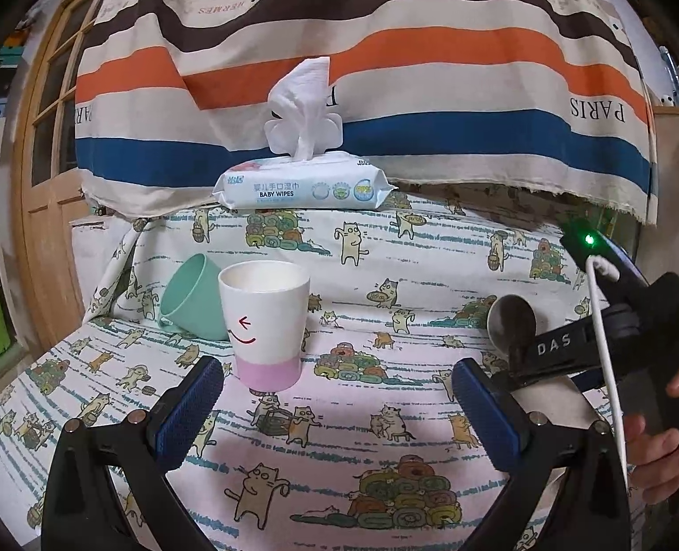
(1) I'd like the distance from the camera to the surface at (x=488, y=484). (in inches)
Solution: approximately 5 in
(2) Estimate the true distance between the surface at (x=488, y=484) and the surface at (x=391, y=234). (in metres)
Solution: approximately 0.28 m
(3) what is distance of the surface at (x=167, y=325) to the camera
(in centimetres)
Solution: approximately 30 cm
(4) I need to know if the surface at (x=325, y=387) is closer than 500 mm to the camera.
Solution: yes
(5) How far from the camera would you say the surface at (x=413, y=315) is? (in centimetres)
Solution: approximately 37 cm
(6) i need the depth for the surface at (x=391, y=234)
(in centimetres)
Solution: approximately 32 cm
